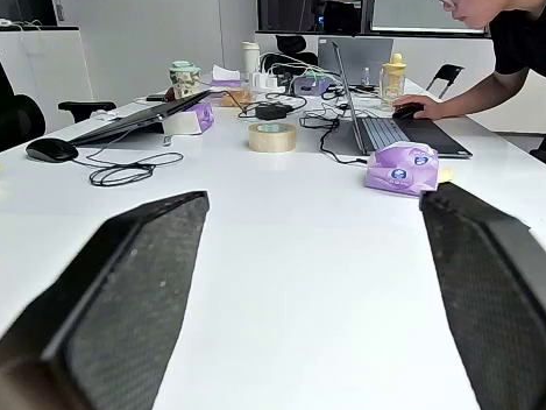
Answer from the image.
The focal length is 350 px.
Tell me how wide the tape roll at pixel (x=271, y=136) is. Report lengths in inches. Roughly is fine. 4 in
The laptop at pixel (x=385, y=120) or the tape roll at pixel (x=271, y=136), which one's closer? the tape roll
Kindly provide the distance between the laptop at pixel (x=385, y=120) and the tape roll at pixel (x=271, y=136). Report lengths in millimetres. 384 mm
